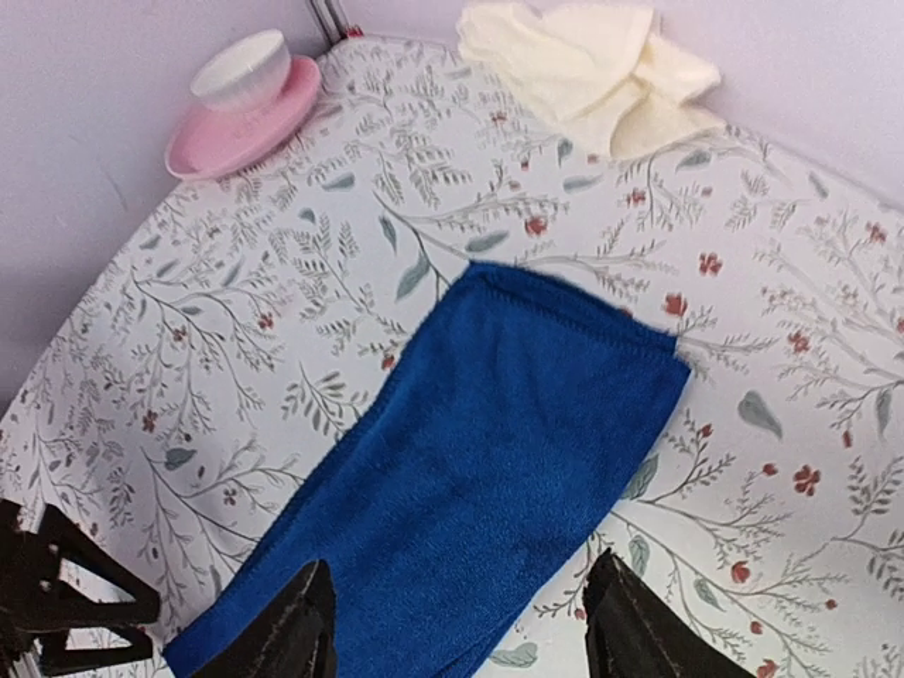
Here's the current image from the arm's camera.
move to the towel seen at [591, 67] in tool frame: right 11cm / up 14cm / forward 32cm
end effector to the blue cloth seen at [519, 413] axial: 15cm
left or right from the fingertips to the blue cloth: right
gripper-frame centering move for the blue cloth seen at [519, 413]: right 3cm / down 6cm
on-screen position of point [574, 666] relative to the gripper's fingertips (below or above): below
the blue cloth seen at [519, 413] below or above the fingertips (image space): above
